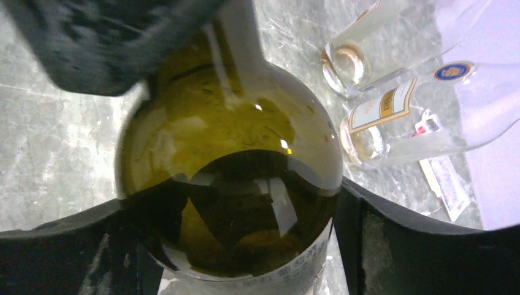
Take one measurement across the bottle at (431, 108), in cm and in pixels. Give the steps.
True size ≈ 8.3 cm
Opposite edges: (425, 75), (440, 154)
Size in the image = √((440 - 425)² + (154 - 75)²) = 80 px
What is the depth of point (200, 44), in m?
0.07
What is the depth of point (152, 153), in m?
0.08
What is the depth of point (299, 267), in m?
0.10
